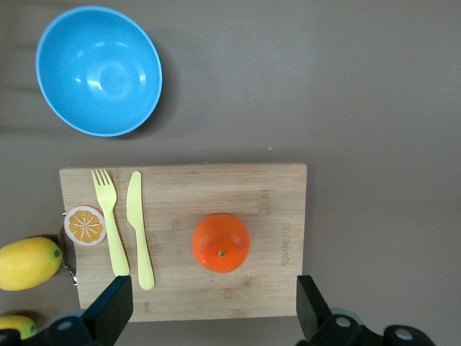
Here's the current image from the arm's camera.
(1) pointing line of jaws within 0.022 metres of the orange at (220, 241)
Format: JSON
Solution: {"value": false}
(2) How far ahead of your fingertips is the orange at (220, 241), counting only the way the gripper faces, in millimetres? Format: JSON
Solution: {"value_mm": 172}
